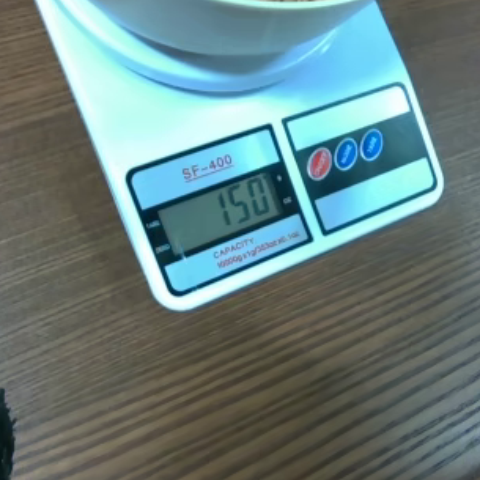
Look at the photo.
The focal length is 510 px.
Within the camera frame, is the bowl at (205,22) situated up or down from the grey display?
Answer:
Up.
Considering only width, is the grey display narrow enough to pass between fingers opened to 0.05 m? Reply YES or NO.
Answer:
YES.
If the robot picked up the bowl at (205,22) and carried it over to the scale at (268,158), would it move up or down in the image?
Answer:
Down.
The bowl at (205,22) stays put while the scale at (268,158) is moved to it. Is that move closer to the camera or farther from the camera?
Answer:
Closer.
